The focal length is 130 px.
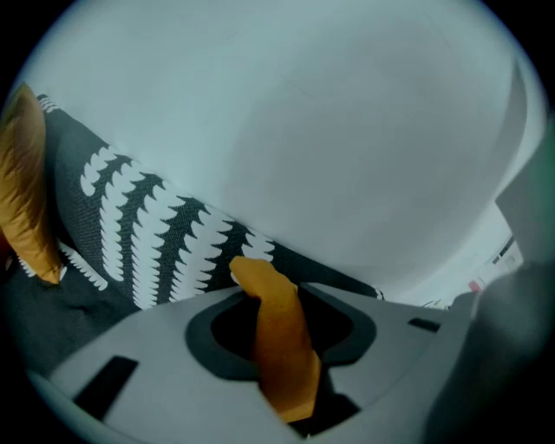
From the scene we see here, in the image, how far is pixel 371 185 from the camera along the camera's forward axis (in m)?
0.134

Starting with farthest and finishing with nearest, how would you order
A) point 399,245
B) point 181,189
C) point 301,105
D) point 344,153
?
point 399,245
point 181,189
point 344,153
point 301,105

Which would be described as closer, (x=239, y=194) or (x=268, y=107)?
(x=268, y=107)

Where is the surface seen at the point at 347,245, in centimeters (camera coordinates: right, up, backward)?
(11.6, -4.1, -20.4)

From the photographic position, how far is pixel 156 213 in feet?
0.382

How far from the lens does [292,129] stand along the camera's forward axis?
0.105m

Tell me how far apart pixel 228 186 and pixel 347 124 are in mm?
141

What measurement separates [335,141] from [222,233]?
15.9cm

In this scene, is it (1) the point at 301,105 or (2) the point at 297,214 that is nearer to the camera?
(1) the point at 301,105

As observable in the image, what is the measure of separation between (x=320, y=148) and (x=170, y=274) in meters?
0.227

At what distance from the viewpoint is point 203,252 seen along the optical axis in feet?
0.450

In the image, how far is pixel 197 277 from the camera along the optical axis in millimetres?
138

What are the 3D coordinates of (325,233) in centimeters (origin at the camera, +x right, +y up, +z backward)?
(7.0, -1.8, -18.7)

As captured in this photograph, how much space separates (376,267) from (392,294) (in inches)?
14.06

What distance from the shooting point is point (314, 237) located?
0.630ft

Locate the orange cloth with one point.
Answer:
(279, 340)

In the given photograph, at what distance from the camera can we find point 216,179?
0.139 metres

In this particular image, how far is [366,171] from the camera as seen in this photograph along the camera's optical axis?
125mm
